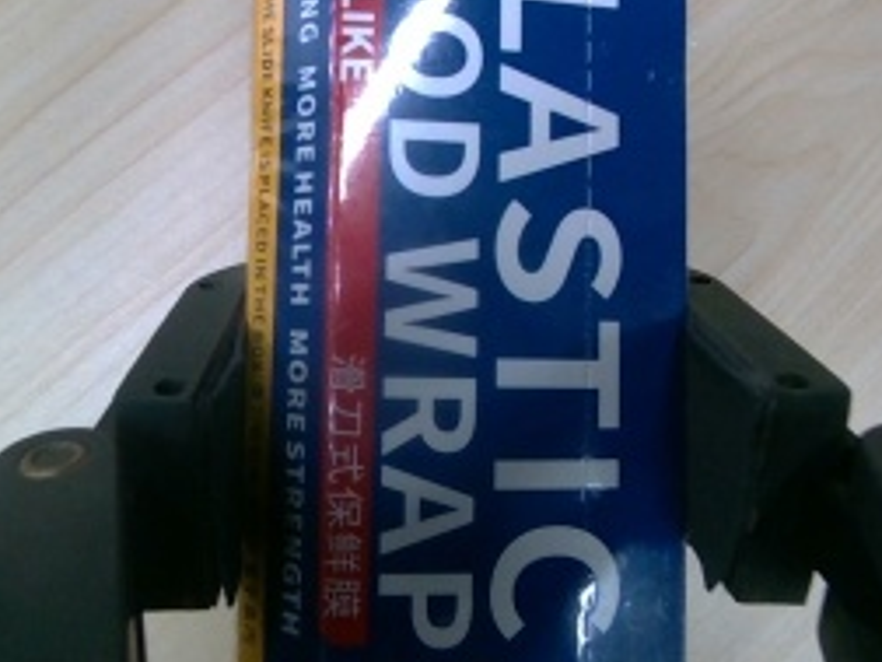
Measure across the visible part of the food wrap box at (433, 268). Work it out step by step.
Physical size ~ 4.8 cm
Opposite edges: (249, 267), (683, 271)
Apparent size = sqrt((683 - 249)**2 + (271 - 267)**2) = 434 px
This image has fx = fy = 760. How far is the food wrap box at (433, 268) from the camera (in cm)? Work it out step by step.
Distance from the camera = focal length * physical size / apparent size = 760 * 4.8 / 434 = 8.4 cm
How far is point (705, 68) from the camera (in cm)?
19.4
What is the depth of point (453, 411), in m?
0.081
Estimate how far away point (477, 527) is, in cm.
7.9
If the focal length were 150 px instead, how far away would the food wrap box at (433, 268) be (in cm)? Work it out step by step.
Distance from the camera = focal length * physical size / apparent size = 150 * 4.8 / 434 = 1.7 cm
